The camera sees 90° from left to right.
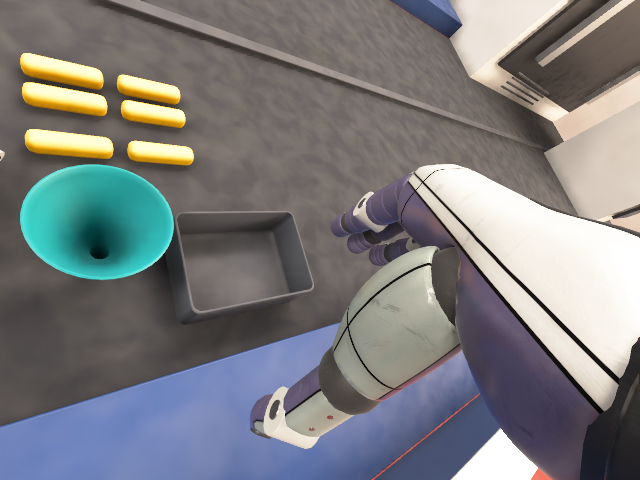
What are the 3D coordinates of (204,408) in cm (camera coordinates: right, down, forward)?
(-9.7, 14.2, 27.0)

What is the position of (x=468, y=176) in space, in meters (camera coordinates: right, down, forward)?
(0.048, -0.020, 0.103)

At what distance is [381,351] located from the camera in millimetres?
84

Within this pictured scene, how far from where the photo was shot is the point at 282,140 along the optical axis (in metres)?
0.557

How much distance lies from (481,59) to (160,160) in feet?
4.740

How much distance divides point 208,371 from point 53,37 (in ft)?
1.457

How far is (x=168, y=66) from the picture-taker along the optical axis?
478mm

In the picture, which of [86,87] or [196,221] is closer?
[196,221]

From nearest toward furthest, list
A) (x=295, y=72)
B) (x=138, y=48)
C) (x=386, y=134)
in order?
(x=138, y=48), (x=295, y=72), (x=386, y=134)

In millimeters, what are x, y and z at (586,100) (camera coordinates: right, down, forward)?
(1505, -788, 1815)

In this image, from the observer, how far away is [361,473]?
32.7cm

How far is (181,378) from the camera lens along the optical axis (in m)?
0.269

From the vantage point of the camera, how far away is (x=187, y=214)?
342mm

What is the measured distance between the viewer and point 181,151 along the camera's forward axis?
16.10 inches

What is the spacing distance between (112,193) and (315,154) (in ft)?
1.255

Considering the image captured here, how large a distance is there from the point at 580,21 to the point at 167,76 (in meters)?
1.558

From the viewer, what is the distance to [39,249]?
0.214 meters

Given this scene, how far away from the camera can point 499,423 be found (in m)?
0.062

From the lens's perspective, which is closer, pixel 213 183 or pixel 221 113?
pixel 213 183

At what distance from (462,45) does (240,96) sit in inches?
51.01

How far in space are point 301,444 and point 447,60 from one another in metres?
1.522

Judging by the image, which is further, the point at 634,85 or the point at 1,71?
the point at 634,85

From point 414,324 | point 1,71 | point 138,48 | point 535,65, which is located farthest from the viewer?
point 535,65
